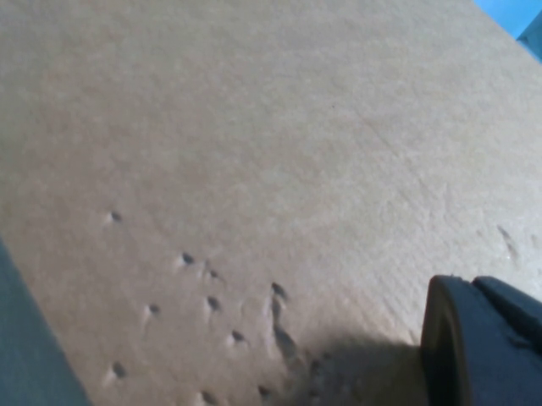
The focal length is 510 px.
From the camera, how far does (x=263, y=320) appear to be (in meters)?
0.109

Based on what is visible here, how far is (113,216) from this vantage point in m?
0.111

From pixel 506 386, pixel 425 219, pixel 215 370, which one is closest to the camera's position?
pixel 506 386

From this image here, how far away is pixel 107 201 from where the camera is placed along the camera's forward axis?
0.113 meters

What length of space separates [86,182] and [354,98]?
0.090 m

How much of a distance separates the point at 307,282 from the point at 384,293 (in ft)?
0.067

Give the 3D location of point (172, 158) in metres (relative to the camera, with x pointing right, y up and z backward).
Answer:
(-0.023, 0.013, -0.126)

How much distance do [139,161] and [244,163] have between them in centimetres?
2.7

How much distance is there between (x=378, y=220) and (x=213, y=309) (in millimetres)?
54

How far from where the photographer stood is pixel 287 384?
0.104m

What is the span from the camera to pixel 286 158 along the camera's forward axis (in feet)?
0.456

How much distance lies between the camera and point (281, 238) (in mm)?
123

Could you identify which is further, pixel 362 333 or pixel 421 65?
pixel 421 65

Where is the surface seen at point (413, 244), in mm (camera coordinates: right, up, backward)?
(39, -9, -137)

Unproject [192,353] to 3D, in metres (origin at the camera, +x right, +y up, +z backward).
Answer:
(-0.014, -0.028, -0.101)

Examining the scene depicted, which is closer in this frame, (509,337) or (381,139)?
(509,337)

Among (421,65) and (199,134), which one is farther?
(421,65)

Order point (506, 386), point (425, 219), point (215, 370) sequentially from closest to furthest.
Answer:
point (506, 386), point (215, 370), point (425, 219)

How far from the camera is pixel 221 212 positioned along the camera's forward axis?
4.78 inches

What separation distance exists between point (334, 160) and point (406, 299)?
4.3 centimetres

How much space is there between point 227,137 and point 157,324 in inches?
2.19

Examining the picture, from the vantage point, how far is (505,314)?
0.320ft

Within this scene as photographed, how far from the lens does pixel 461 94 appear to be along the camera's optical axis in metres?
0.191
